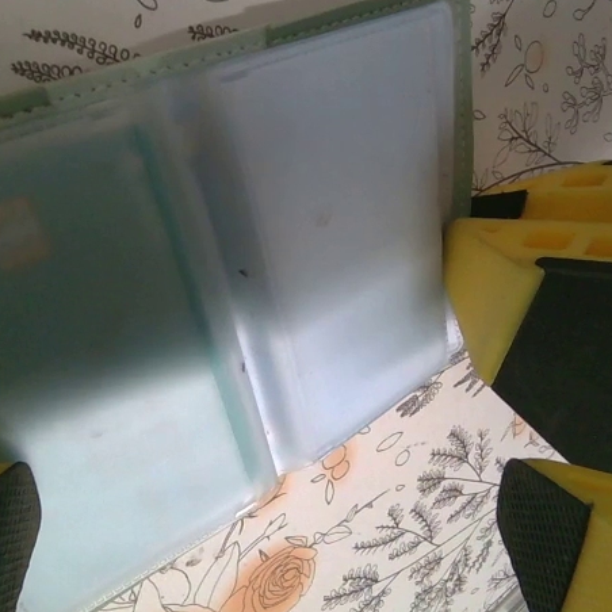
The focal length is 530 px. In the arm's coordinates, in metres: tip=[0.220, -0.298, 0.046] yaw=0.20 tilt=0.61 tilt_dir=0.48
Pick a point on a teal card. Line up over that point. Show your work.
Teal card: at (23, 320)
Spot straight below the gripper: (197, 422)
Error right in the picture ≈ -0.031 m
Error up in the picture ≈ 0.031 m
Picture right, in the arm's axes = (cos(yaw), sin(yaw)) = (cos(0.20), sin(0.20)) = (0.980, 0.199)
Picture up, in the arm's axes = (-sin(yaw), cos(yaw)) = (-0.199, 0.980)
Move = error right * picture right + error up * picture up = -0.031 * (0.980, 0.199) + 0.031 * (-0.199, 0.980) = (-0.037, 0.024) m
New position = tip + move = (0.220, -0.298) + (-0.037, 0.024) = (0.183, -0.274) m
Distance to move = sqrt((-0.037)^2 + 0.024^2) = 0.044 m
Already lined up (within 0.02 m)? 0.044 >= 0.02, so no
